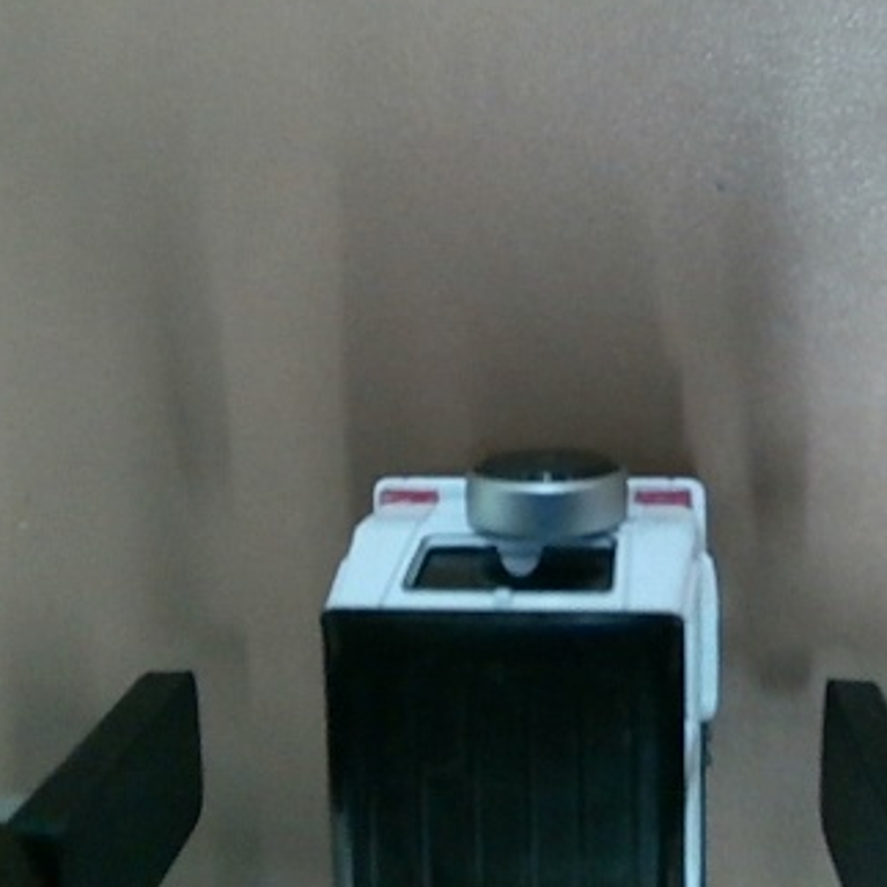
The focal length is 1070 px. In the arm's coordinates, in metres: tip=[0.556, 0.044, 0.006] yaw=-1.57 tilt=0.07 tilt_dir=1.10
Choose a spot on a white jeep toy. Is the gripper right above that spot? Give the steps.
White jeep toy: pixel (523, 770)
Where the gripper would land: (521, 706)
Gap right in the picture: about 0.005 m
Gap up in the picture: about 0.010 m (measured parallel to the ground, though from here the point appears below the landing spot)
Picture right, in the arm's axes = (cos(yaw), sin(yaw)) = (cos(-1.57), sin(-1.57)) = (0.001, -1.000)
Picture up, in the arm's axes = (-sin(yaw), cos(yaw)) = (1.000, 0.001)
Move = gap right * picture right + gap up * picture up = 0.005 * (0.001, -1.000) + 0.010 * (1.000, 0.001) = (0.010, -0.005) m
Target = tip + move = (0.556, 0.044) + (0.010, -0.005) = (0.566, 0.039) m
Length of the move = sqrt(0.010^2 + (-0.005)^2) = 0.011 m
Lined up (within 0.02 m)? 0.011 < 0.02, so yes
